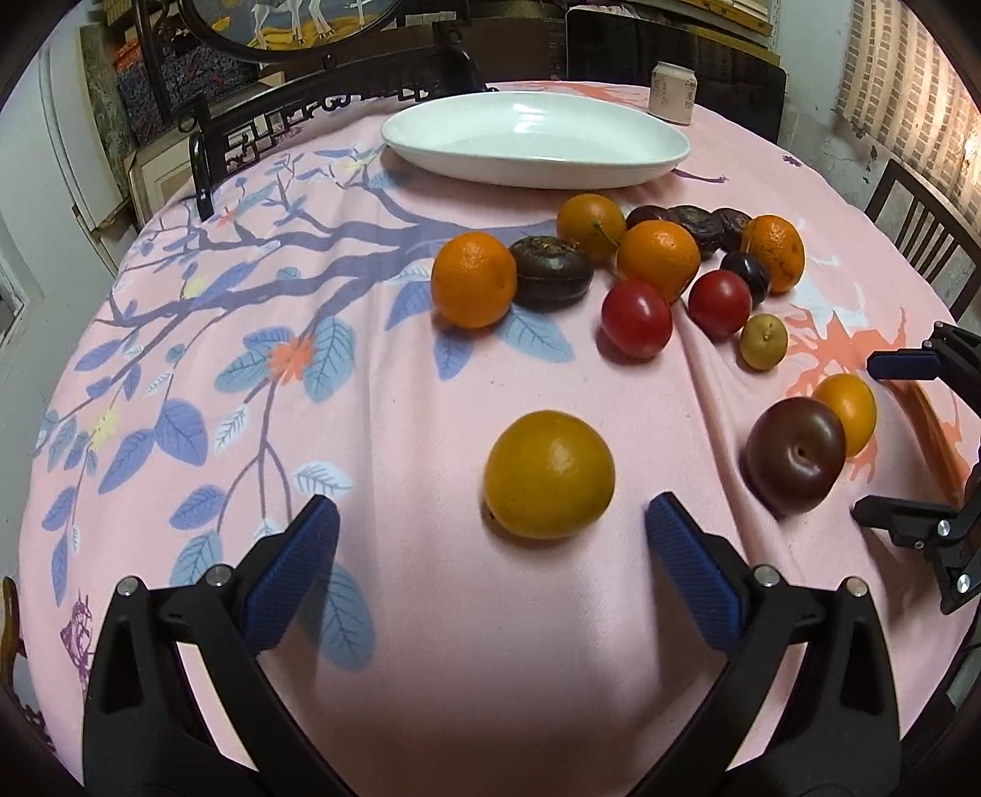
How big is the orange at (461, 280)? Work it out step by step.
Real span ≈ 3.4 cm
Edge pixels: (431, 280), (516, 280)
Span in the image = 516 - 431 = 85 px
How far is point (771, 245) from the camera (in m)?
0.153
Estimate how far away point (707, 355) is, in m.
0.143
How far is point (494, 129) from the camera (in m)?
0.307
